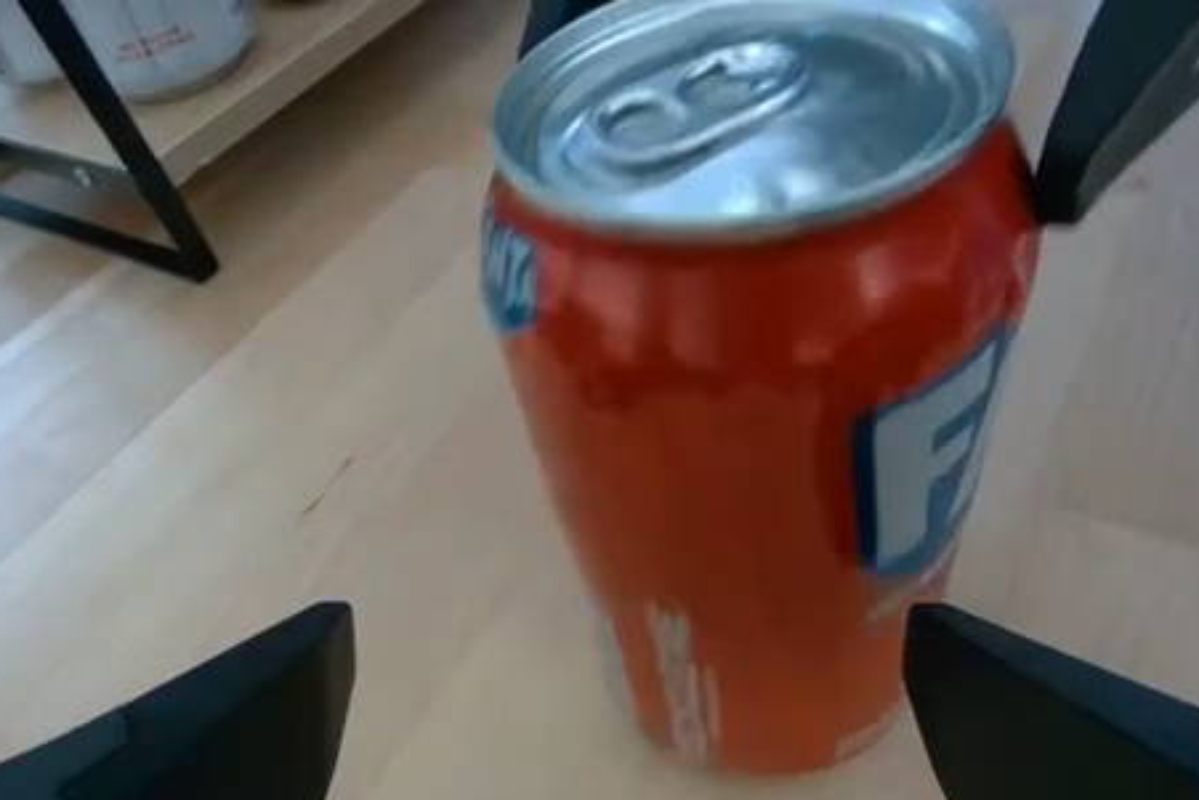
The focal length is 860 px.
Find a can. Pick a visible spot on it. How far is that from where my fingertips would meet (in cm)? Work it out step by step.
Where the fingertips would meet: pixel (624, 638), depth ≈ 11.0 cm
Can: pixel (764, 229), depth ≈ 8.2 cm
Forward = object depth - fingertip depth = 8.2 - 11.0 = -2.8 cm
Right of the fingertips ≈ 1.1 cm
Down from the fingertips ≈ -4.4 cm
Straight-line distance = sqrt(forward^2 + right^2 + down^2) = sqrt((-2.8)^2 + 1.1^2 + (-4.4)^2) = 5.3 cm
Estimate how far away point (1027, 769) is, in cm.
8.3
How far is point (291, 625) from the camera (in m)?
0.097
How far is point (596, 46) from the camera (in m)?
0.103
